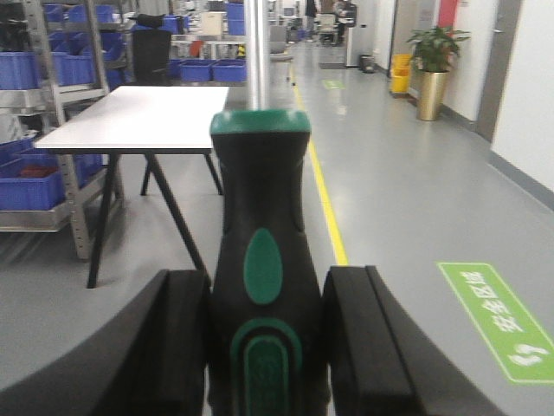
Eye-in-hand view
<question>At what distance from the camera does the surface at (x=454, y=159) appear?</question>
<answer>11.3 feet or so.</answer>
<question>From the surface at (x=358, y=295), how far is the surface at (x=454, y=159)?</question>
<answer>That's roughly 12.0 feet.</answer>
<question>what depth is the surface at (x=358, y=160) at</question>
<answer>Roughly 11.0 feet from the viewpoint.</answer>
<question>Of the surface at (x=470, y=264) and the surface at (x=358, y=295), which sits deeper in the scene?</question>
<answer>Probably the surface at (x=470, y=264).</answer>
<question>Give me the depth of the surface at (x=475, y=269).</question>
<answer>I'd say 6.7 feet.</answer>
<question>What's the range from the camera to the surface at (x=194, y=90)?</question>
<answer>About 7.9 feet.</answer>
